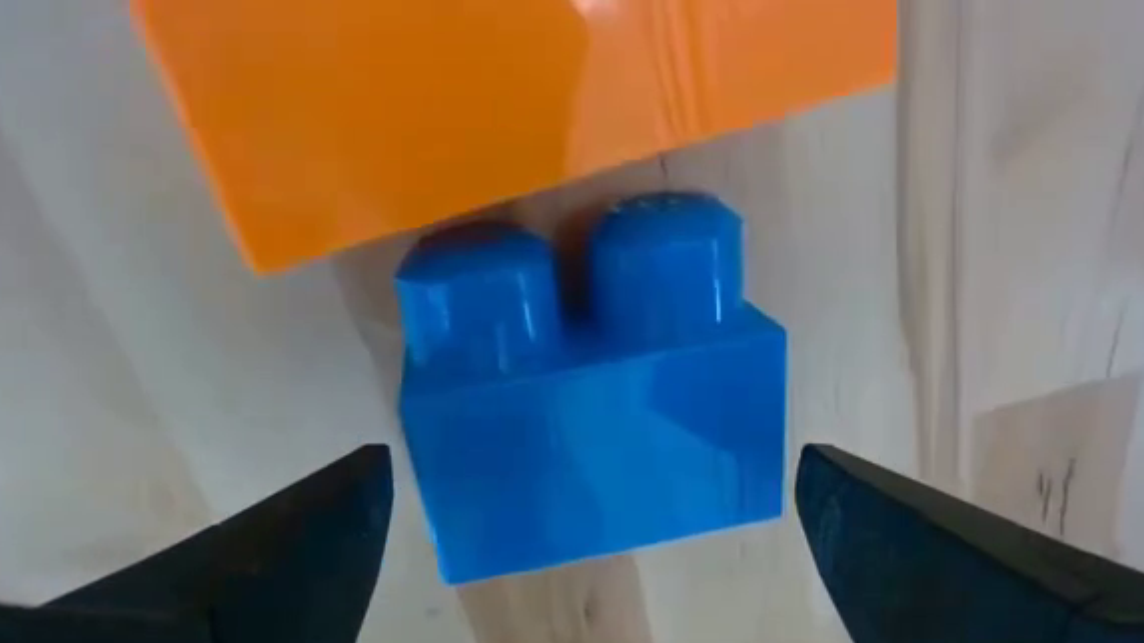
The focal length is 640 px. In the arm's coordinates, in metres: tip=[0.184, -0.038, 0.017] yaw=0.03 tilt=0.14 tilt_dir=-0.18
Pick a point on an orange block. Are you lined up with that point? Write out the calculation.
Orange block: at (384, 112)
Spot straight below the gripper: (600, 472)
Offset right in the image ≈ -0.030 m
Offset up in the image ≈ 0.057 m
Image right, in the arm's axes = (cos(yaw), sin(yaw)) = (cos(0.03), sin(0.03)) = (1.000, 0.030)
Image up, in the arm's axes = (-sin(yaw), cos(yaw)) = (-0.030, 1.000)
Move = offset right * image right + offset up * image up = -0.030 * (1.000, 0.030) + 0.057 * (-0.030, 1.000) = (-0.032, 0.056) m
New position = tip + move = (0.184, -0.038) + (-0.032, 0.056) = (0.152, 0.018) m
Length of the move = sqrt((-0.032)^2 + 0.056^2) = 0.064 m
Lined up (within 0.02 m)? 0.064 >= 0.02, so no
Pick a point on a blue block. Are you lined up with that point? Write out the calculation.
Blue block: at (593, 418)
Spot straight below the gripper: (600, 472)
Offset right in the image ≈ -0.002 m
Offset up in the image ≈ 0.011 m
Image right, in the arm's axes = (cos(yaw), sin(yaw)) = (cos(0.03), sin(0.03)) = (1.000, 0.030)
Image up, in the arm's axes = (-sin(yaw), cos(yaw)) = (-0.030, 1.000)
Move = offset right * image right + offset up * image up = -0.002 * (1.000, 0.030) + 0.011 * (-0.030, 1.000) = (-0.002, 0.011) m
New position = tip + move = (0.184, -0.038) + (-0.002, 0.011) = (0.182, -0.027) m
Length of the move = sqrt((-0.002)^2 + 0.011^2) = 0.011 m
Lined up (within 0.02 m)? 0.011 < 0.02, so yes
